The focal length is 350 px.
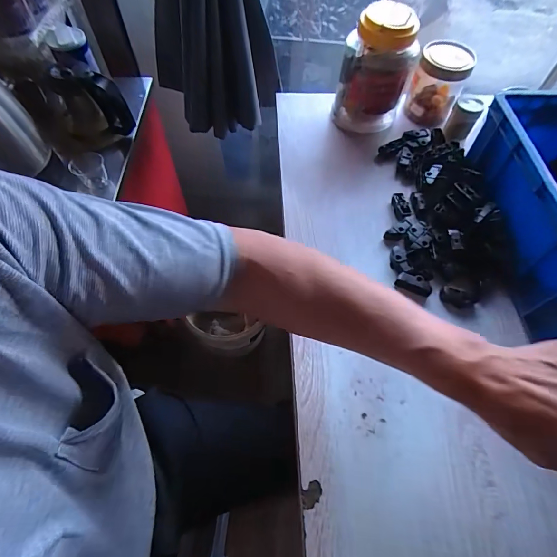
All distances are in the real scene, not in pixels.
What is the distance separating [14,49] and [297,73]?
81.3cm

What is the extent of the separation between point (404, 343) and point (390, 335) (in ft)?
0.04

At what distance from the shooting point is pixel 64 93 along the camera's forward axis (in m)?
0.59

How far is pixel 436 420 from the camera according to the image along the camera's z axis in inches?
15.24

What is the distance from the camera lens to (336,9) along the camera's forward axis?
115.8 centimetres

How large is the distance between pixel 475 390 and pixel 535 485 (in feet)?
0.61

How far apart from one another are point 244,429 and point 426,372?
15.36 inches

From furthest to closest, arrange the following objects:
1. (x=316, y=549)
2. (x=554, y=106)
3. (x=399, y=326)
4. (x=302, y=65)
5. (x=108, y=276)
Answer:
(x=302, y=65)
(x=554, y=106)
(x=316, y=549)
(x=399, y=326)
(x=108, y=276)

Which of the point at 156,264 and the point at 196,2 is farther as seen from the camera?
the point at 196,2

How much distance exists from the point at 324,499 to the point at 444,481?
0.416ft

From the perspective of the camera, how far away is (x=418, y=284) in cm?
46.0

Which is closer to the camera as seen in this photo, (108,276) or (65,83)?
(108,276)

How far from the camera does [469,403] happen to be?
0.934 ft

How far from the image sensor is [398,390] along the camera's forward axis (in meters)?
0.40

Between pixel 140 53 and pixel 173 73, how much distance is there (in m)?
0.11

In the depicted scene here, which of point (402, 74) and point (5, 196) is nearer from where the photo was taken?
point (5, 196)

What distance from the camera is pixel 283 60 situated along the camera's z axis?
1101 mm

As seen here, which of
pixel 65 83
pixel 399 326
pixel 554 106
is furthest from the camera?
pixel 65 83

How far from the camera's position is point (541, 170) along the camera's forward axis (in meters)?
0.41

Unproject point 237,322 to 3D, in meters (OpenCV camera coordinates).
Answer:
(-0.134, 0.145, 1.128)

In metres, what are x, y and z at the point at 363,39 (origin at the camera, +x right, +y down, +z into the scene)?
(0.127, -0.356, 0.512)

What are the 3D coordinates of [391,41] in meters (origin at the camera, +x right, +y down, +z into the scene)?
(0.165, -0.347, 0.501)

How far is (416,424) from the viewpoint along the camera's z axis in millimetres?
386
